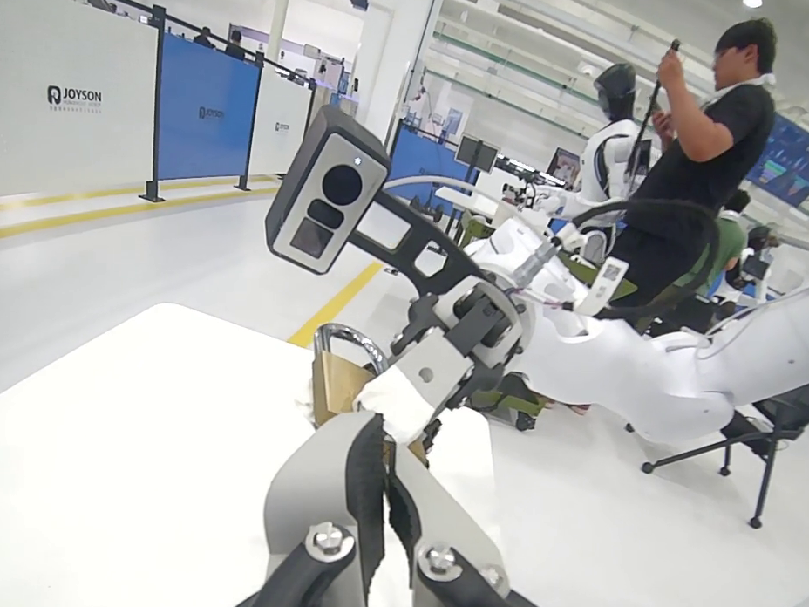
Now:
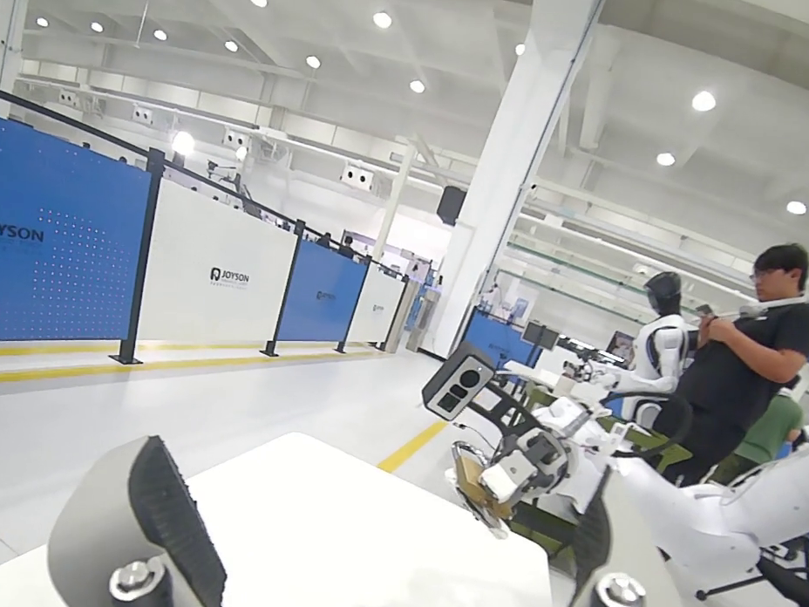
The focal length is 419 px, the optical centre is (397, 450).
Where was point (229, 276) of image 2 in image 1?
[74, 96]
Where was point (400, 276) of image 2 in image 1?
[306, 83]
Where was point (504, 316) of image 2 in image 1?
[435, 132]
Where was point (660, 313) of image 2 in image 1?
[611, 118]
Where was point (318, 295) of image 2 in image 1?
[201, 112]
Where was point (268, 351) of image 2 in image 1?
[150, 196]
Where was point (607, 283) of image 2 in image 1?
[549, 87]
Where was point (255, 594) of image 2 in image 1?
[105, 548]
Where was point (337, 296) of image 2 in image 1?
[227, 113]
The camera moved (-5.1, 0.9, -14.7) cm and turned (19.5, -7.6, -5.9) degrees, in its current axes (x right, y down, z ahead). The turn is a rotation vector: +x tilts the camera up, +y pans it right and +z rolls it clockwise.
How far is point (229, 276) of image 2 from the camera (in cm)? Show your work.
Match in image 1: (74, 96)
Lens distortion: too large to triangulate
Estimated depth: about 289.0 cm
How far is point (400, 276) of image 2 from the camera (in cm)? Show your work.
Match in image 1: (306, 83)
Lens distortion: too large to triangulate
Estimated depth: about 534.0 cm
